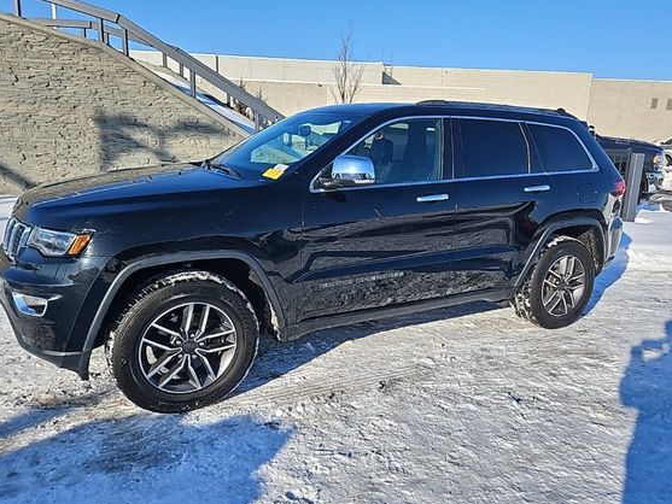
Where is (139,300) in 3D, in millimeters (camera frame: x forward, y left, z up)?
(2937, 1109, -275)

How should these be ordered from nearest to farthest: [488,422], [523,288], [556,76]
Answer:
[488,422] < [523,288] < [556,76]

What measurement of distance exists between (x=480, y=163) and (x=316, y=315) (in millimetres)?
1773

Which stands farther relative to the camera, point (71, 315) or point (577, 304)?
point (577, 304)

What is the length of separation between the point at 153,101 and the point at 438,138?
28.6 feet

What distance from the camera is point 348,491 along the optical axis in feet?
8.19

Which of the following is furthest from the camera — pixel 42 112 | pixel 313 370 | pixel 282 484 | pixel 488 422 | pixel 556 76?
pixel 556 76

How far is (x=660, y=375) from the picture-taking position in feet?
12.2

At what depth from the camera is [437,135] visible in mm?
3881

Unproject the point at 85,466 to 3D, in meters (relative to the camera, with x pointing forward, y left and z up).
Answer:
(2.64, 1.26, -1.08)

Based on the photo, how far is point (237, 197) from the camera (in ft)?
10.2

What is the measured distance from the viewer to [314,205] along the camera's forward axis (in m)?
3.27

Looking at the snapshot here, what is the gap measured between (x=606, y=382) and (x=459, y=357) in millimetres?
1017

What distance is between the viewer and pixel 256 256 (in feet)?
10.3

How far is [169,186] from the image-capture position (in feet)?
10.5

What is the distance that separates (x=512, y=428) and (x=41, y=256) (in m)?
2.84

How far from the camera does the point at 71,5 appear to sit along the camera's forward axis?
10227 millimetres

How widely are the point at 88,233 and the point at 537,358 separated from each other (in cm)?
324

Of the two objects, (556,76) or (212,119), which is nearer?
(212,119)

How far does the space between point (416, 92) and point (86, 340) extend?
39.6 metres

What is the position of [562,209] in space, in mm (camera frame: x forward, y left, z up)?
(4393, -1952, 369)

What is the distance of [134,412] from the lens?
3.13 m
